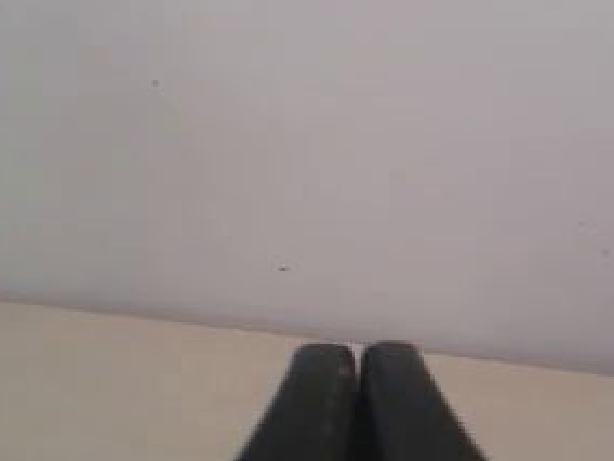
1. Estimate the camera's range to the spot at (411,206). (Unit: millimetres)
668 millimetres.
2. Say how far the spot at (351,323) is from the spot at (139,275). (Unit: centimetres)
14.6 centimetres.
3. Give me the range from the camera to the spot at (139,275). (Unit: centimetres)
72.8 centimetres.
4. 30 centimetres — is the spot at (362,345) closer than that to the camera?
Nope.
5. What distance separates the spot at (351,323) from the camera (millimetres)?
713 millimetres.
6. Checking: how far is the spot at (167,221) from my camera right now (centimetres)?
70.6 centimetres.
